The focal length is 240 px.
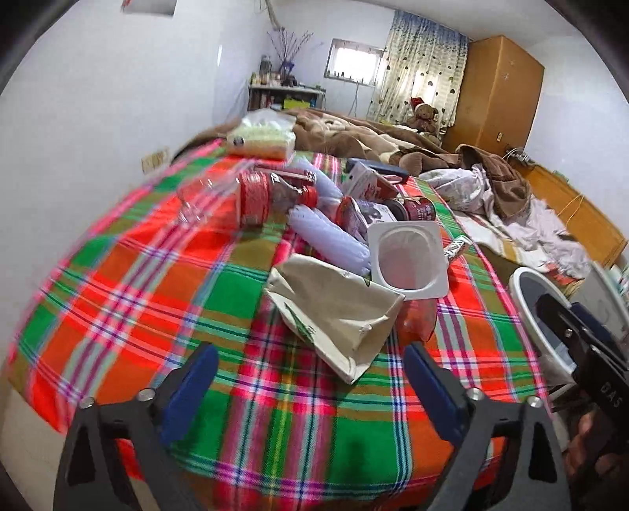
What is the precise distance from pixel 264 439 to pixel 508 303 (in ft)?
1.07

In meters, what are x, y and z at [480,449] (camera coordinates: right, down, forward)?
(0.045, 0.047, 0.040)

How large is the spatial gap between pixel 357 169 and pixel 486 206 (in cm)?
84.1

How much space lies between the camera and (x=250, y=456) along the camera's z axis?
104 millimetres

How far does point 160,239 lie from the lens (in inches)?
8.67

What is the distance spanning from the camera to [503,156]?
1471 millimetres

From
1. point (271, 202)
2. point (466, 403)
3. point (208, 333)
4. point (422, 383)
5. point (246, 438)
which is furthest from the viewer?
point (271, 202)

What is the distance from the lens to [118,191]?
2.866 ft

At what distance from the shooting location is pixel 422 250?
17.6 cm

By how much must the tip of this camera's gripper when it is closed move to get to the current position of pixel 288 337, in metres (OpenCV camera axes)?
(-0.016, 0.010, 0.039)

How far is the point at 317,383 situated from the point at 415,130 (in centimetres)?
269.6

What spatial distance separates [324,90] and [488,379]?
2828 mm

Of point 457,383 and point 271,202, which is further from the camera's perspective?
point 271,202

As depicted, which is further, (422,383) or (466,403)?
(422,383)

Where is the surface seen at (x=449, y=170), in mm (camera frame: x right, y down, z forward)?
(491, -376, 698)

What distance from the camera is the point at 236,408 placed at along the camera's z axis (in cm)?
12.2

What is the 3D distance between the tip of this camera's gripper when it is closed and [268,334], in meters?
0.05

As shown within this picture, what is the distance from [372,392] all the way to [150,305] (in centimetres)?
18.0

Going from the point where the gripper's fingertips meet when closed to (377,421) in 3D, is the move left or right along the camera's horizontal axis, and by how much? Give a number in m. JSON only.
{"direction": "right", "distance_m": 0.042}

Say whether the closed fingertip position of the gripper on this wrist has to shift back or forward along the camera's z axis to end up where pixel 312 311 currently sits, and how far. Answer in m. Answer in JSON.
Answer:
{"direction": "forward", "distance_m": 0.038}

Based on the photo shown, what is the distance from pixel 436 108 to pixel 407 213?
269.5 cm

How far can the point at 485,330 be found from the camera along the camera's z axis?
0.20 metres

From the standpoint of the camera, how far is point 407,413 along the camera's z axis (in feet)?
0.45

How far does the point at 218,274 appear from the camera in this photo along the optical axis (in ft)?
0.67

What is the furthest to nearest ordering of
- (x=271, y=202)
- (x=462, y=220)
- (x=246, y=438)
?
(x=462, y=220), (x=271, y=202), (x=246, y=438)

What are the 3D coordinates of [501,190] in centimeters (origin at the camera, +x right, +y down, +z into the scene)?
(85.3, -38.4, 78.7)

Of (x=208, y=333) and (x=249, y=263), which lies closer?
(x=208, y=333)
